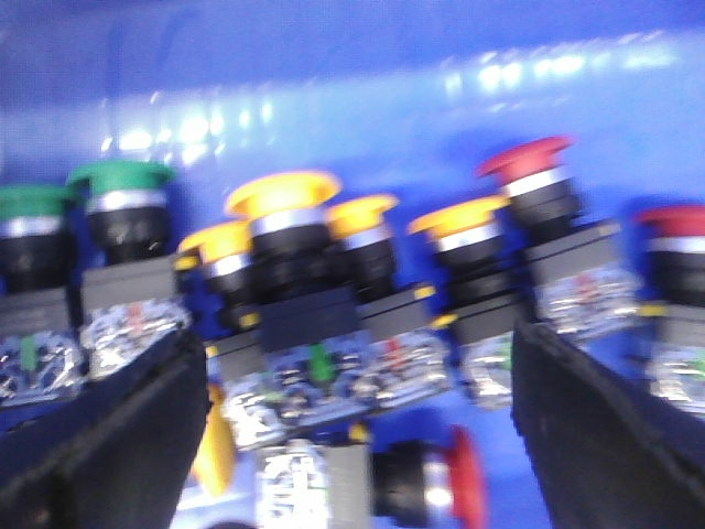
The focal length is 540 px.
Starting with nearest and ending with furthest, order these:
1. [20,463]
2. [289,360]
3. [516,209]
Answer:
[20,463] → [289,360] → [516,209]

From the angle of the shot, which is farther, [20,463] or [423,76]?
[423,76]

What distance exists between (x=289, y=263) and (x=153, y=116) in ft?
0.34

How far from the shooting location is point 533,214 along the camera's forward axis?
0.20 meters

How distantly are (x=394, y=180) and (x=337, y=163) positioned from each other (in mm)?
25

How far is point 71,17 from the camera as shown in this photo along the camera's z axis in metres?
0.23

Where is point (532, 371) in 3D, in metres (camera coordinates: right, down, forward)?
(0.032, 0.023, 0.098)

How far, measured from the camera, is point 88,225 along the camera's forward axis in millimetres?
195

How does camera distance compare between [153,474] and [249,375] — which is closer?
[153,474]

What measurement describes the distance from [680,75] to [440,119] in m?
0.11

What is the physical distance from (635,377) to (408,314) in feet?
0.32

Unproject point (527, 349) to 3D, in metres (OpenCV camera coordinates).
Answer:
(0.032, 0.020, 0.100)

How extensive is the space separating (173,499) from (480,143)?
0.604ft

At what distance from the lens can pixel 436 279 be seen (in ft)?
0.73

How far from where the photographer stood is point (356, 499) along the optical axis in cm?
18.3

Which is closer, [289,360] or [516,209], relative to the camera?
[289,360]

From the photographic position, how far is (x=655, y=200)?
23.0cm

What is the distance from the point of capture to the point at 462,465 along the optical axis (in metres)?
0.19

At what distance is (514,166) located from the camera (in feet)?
0.68

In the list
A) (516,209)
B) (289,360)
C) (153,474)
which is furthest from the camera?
(516,209)

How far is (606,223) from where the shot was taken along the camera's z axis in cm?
20.6

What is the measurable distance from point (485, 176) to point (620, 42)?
0.289 ft

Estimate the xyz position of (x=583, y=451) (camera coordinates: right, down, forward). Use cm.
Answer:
(3.5, 3.2, 8.4)
